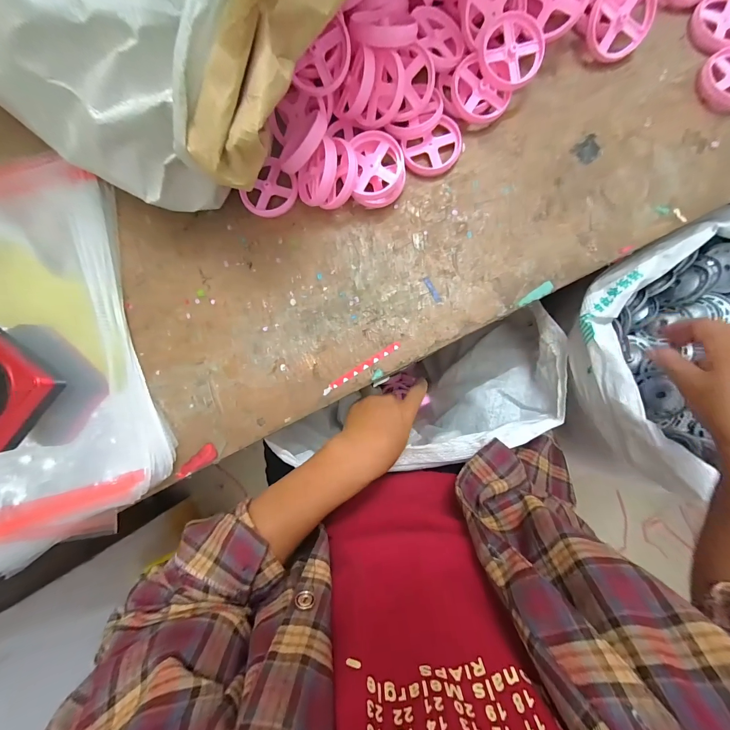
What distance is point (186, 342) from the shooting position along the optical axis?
0.345 meters

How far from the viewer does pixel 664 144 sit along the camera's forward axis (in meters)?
0.338

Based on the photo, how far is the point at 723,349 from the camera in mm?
286

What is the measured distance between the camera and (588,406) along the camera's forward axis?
391 millimetres

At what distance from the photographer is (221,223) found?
0.357 metres

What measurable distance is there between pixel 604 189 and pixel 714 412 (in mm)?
243

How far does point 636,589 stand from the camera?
0.193 m

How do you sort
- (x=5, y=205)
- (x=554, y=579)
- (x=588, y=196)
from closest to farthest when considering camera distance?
(x=554, y=579) → (x=588, y=196) → (x=5, y=205)

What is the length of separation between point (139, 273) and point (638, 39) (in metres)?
0.598

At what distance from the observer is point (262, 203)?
349 mm

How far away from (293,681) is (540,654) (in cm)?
13.9

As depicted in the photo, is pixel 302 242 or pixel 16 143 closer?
pixel 302 242

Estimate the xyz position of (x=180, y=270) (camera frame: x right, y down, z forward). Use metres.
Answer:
(-0.207, -0.106, 0.353)

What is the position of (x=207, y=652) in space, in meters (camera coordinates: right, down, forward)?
(-0.103, 0.188, 0.206)

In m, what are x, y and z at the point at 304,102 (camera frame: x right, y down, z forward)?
(-0.063, -0.271, 0.325)

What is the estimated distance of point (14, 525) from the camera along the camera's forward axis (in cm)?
34.0

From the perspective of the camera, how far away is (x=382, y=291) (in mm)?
340

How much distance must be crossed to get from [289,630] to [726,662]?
0.778 feet

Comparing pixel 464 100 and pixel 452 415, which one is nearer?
pixel 464 100

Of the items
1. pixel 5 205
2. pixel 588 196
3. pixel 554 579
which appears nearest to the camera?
pixel 554 579

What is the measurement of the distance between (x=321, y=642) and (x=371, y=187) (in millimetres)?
393

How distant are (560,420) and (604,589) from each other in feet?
0.725
